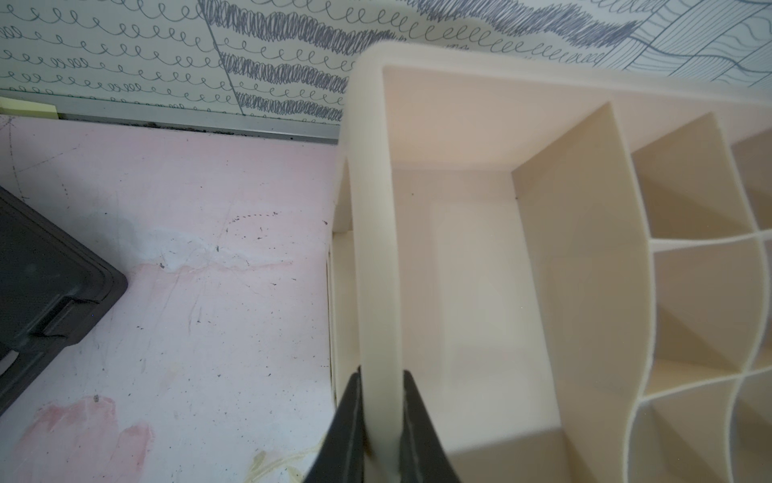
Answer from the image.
[request] Estimate the vertical offset, in the gripper frame, from the end-effector axis to the cream tray at column 471, row 292. Use a full sentence.
[reply] In the eye-in-hand camera, the up/down gap between the gripper's aim and the cream tray at column 471, row 292 is 1.3cm up.
[request] The cream tray at column 471, row 292: left or right of the hand? Use a full sentence.
[reply] With the gripper as reference, the cream tray at column 471, row 292 sits to the right.
[request] In the direction the gripper is pointing, how far off is the cream tray at column 471, row 292? Use a full sentence.
[reply] To be level with the cream tray at column 471, row 292, the gripper must still advance 3.4cm.
